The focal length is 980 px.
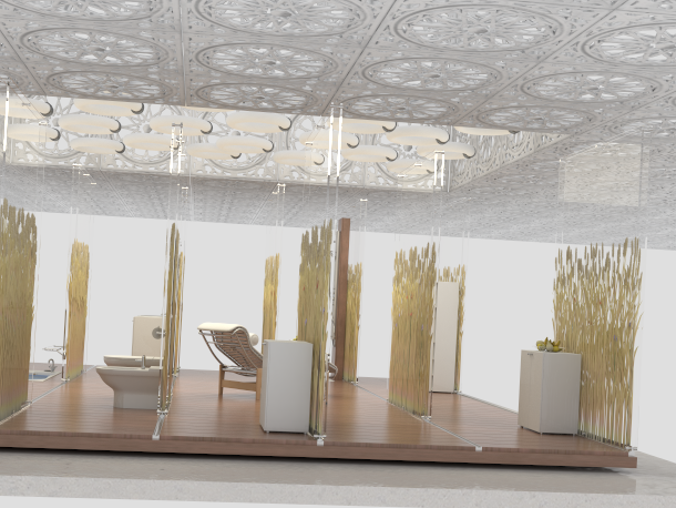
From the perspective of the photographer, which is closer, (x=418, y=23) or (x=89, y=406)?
(x=418, y=23)

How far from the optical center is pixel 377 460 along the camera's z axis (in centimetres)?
772

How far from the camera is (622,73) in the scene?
7140 millimetres

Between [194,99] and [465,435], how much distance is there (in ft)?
12.3

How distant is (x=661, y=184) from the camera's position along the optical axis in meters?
12.4

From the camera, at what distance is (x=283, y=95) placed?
8.37 metres

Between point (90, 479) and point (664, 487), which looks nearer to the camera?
point (90, 479)

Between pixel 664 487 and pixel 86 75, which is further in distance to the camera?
pixel 86 75

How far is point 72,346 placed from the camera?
11.7m

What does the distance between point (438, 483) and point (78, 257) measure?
652 centimetres

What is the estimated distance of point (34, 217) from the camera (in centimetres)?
864

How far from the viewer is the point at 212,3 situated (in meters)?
5.94

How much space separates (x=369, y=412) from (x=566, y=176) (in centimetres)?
302

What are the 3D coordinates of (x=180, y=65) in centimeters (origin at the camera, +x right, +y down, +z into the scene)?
(-120, -142, 749)

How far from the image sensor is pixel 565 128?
9178 millimetres

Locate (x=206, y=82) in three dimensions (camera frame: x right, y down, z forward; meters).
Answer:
(-1.06, -1.38, 8.00)

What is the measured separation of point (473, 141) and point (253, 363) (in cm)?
457

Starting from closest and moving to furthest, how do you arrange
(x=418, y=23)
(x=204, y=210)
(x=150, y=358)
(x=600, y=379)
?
(x=418, y=23) < (x=600, y=379) < (x=150, y=358) < (x=204, y=210)

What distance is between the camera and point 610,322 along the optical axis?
27.2 feet

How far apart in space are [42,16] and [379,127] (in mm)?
5120

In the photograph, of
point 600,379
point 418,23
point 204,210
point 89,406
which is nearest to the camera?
point 418,23

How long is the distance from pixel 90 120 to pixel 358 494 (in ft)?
21.0

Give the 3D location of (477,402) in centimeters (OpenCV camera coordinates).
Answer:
(168, 179, 1186)
